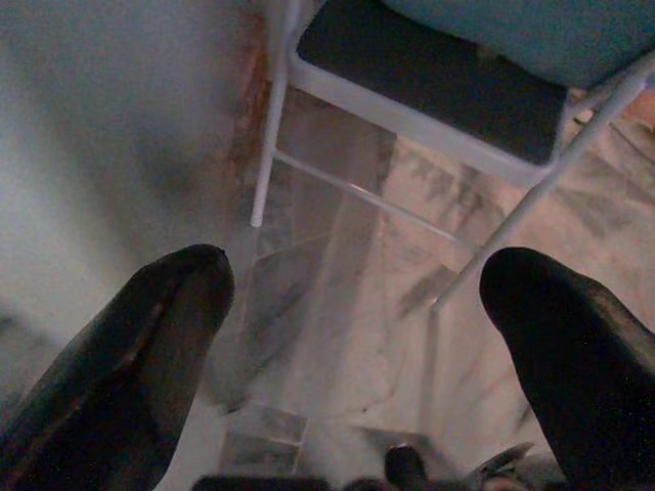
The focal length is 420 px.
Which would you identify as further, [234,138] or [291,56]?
[234,138]

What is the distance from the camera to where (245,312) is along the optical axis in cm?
77.7

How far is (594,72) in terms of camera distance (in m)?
0.528

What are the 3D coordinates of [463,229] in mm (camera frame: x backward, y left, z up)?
(-932, -297, 39)

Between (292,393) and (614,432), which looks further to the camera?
(292,393)

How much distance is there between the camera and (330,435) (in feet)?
2.324

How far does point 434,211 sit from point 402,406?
1.412ft

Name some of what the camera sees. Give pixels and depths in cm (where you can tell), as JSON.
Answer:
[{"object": "folding chair", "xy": [430, 72]}, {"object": "marble floor", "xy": [338, 337], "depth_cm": 78.7}]

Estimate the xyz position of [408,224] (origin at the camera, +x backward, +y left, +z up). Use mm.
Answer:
(-922, -173, 50)

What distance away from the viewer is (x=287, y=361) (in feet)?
2.467

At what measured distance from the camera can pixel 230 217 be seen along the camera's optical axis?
852 millimetres

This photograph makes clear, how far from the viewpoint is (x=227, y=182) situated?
2.892ft

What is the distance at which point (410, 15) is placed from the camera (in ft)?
1.868

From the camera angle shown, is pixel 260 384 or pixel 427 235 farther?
pixel 427 235

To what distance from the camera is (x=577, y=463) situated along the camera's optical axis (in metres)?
0.070

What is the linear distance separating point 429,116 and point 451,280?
447 millimetres

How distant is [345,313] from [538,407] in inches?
28.91

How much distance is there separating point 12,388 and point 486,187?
101.3cm
